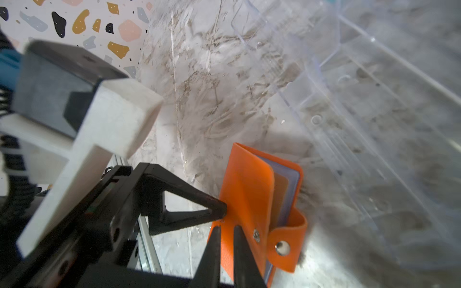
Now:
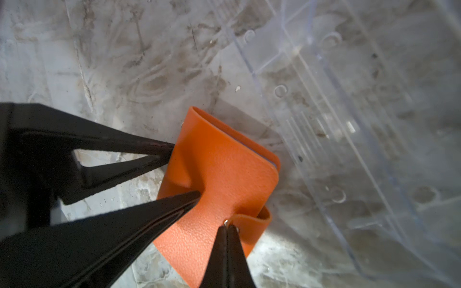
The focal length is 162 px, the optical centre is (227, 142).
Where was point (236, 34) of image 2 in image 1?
[280, 86]
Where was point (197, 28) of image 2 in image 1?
[253, 86]
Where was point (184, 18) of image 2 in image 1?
[245, 82]
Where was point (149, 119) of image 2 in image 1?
[217, 149]
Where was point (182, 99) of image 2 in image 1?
[241, 133]
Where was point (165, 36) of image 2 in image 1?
[232, 94]
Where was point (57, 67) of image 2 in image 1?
[163, 121]
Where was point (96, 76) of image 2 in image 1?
[185, 124]
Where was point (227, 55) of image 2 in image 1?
[274, 100]
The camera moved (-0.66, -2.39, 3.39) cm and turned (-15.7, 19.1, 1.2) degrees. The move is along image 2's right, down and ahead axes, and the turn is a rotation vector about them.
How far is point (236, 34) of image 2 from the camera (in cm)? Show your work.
Match in image 1: (280, 86)
Lens distortion: small, but non-square pixels can throw off triangulation
Depth by eye: about 10.3 cm
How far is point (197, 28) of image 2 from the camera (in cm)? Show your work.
Match in image 1: (253, 86)
Lens distortion: small, but non-square pixels can throw off triangulation
Depth by eye: about 11.4 cm
